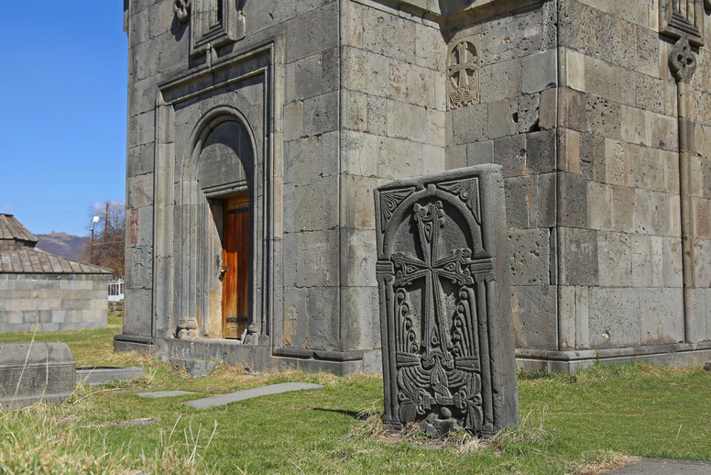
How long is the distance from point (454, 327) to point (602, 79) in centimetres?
546

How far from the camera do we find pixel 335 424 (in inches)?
250

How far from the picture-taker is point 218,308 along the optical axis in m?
11.6

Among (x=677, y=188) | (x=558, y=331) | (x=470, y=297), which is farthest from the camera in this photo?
(x=677, y=188)

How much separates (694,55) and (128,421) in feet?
29.9

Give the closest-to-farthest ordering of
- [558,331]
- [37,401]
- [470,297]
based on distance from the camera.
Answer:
1. [470,297]
2. [37,401]
3. [558,331]

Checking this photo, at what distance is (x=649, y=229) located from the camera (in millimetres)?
10222

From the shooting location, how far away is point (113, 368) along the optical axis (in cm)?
1011

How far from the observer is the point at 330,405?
7.34m

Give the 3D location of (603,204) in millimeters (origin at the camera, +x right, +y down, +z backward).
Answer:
(3040, -410, -9570)

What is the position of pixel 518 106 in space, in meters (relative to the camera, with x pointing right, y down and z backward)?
(2.01, -1.62, -9.64)

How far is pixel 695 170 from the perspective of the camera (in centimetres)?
1090

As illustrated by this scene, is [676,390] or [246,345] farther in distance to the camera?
[246,345]

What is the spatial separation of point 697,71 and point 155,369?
8751 millimetres

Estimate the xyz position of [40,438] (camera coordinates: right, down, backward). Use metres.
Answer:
(-1.57, 1.01, -3.87)

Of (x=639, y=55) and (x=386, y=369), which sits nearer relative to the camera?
(x=386, y=369)

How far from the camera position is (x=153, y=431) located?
5.95 meters

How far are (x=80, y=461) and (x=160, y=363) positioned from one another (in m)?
8.23

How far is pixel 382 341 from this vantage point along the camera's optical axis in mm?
6049

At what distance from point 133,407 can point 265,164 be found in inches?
155

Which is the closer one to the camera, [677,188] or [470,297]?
[470,297]

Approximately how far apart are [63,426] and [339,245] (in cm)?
427

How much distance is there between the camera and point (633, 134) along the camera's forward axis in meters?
10.1
